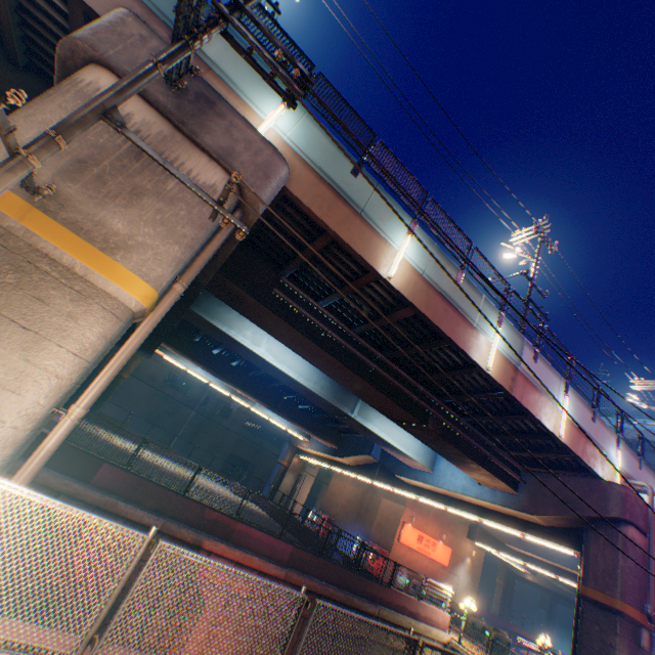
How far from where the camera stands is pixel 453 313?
10938 mm

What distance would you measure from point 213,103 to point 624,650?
21260 millimetres

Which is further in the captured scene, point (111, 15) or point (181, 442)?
point (181, 442)

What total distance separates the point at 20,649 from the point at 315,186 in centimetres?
922

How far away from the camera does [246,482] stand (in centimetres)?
4688

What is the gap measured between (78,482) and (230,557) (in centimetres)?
661

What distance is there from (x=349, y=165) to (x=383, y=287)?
3.74 metres

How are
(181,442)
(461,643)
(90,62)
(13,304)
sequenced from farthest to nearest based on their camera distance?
(181,442) > (461,643) > (90,62) > (13,304)

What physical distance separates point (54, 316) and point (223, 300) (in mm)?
7547

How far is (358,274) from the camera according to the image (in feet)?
33.8

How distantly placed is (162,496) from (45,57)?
47.2 feet

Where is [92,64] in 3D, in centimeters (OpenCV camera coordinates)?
(-418, -467, 583)

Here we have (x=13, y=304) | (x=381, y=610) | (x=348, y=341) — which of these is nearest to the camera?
(x=13, y=304)

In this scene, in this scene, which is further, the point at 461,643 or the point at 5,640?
the point at 461,643

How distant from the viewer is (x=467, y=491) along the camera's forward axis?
18547 mm

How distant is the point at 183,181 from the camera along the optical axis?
4504 mm

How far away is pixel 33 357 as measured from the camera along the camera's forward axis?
4.69m

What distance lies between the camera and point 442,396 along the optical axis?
1434 cm

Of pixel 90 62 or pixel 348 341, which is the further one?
pixel 348 341

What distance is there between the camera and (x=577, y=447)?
13719 millimetres

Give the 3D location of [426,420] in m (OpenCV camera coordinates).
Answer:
(4.28, 4.01, 14.19)

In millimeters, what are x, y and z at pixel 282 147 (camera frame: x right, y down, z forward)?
(-1147, -4627, 8438)

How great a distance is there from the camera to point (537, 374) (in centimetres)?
1298
